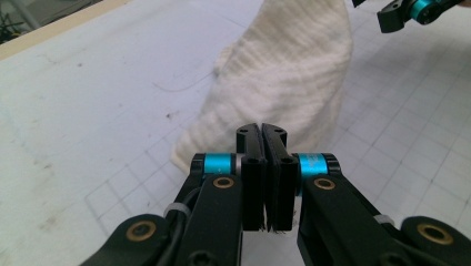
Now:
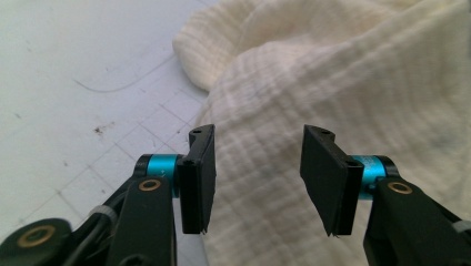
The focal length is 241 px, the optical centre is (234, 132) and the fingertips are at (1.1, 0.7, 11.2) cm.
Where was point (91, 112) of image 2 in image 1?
[164, 104]
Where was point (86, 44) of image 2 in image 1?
[160, 58]
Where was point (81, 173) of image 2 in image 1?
[158, 142]
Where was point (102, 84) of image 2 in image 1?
[171, 86]
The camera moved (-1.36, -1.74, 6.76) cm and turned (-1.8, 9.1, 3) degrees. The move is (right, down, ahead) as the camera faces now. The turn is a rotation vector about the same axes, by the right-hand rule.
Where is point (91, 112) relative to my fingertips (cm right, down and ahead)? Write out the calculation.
In image 1: (164, 104)
Lens distortion: small
Corrected for the turn = (164, 104) rotated by (1.8, -9.1, -3) degrees = (118, 99)
Parallax in x = 118 - 91 = 27 px
Pixels from centre = 118 - 234 = -116 px
Depth = (focal length * move right - pixels from centre * move ahead) / parallax = (241 * (-1.36) - (-116) * 6.76) / 27 = (-327.76 - (-784.16)) / 27 = 456.4 / 27 = 16.9 cm
Right of the camera = (x - centre x) * depth / focal length = (91 - 234) * 16.9 / 241 = -10.0 cm
Down from the camera = (y - centre y) * depth / focal length = (112 - 132) * 16.9 / 241 = -1.4 cm
Offset = (right, down, depth) - fingertips = (-10.0, -1.4, 16.9) - (1.1, 0.7, 11.2) = (-11.1, -2.1, 5.7) cm
Between the fingers? no
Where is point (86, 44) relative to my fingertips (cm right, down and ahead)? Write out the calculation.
In image 1: (160, 58)
Lens distortion: small
Corrected for the turn = (160, 58) rotated by (1.8, -9.1, -3) degrees = (110, 50)
Parallax in x = 110 - 86 = 24 px
Pixels from centre = 110 - 234 = -124 px
Depth = (focal length * move right - pixels from centre * move ahead) / parallax = (241 * (-1.36) - (-124) * 6.76) / 24 = (-327.76 - (-838.24)) / 24 = 510.48 / 24 = 21.3 cm
Right of the camera ~ -13.3 cm
Down from the camera ~ -7.8 cm
Offset = (right, down, depth) - fingertips = (-13.3, -7.8, 21.3) - (1.1, 0.7, 11.2) = (-14.4, -8.5, 10.1) cm
Between the fingers? no
